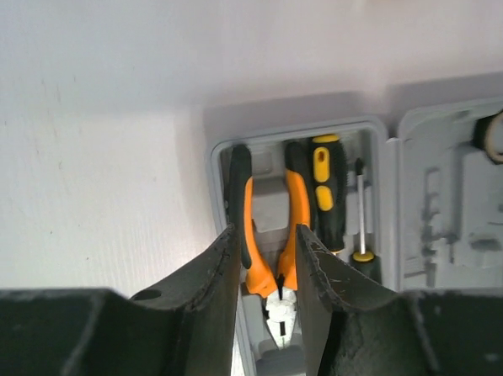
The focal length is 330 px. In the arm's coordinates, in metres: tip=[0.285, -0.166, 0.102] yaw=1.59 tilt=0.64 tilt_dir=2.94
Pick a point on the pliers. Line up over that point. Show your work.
Pliers: at (278, 292)
Spot straight below the gripper: (252, 199)
Gap right in the image ≈ 0.019 m
Gap up in the image ≈ -0.075 m
Image right, in the arm's axes = (cos(yaw), sin(yaw)) = (cos(1.59), sin(1.59)) = (-0.019, 1.000)
Image up, in the arm's axes = (-sin(yaw), cos(yaw)) = (-1.000, -0.019)
Move = gap right · image right + gap up · image up = 0.019 · (-0.019, 1.000) + (-0.075) · (-1.000, -0.019) = (0.075, 0.020) m
New position = tip + move = (0.285, -0.166) + (0.075, 0.020) = (0.360, -0.146) m
Distance to move = √(0.075² + 0.020²) = 0.078 m
Already lined up (within 0.02 m)? 0.078 ≥ 0.02, so no
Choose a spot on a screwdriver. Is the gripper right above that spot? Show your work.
Screwdriver: at (329, 157)
Spot straight below the gripper: (252, 199)
Gap right in the image ≈ 0.050 m
Gap up in the image ≈ 0.023 m
Image right, in the arm's axes = (cos(yaw), sin(yaw)) = (cos(1.59), sin(1.59)) = (-0.019, 1.000)
Image up, in the arm's axes = (-sin(yaw), cos(yaw)) = (-1.000, -0.019)
Move = gap right · image right + gap up · image up = 0.050 · (-0.019, 1.000) + 0.023 · (-1.000, -0.019) = (-0.024, 0.050) m
New position = tip + move = (0.285, -0.166) + (-0.024, 0.050) = (0.261, -0.116) m
Distance to move = √((-0.024)² + 0.050²) = 0.055 m
Lined up (within 0.02 m)? 0.055 ≥ 0.02, so no
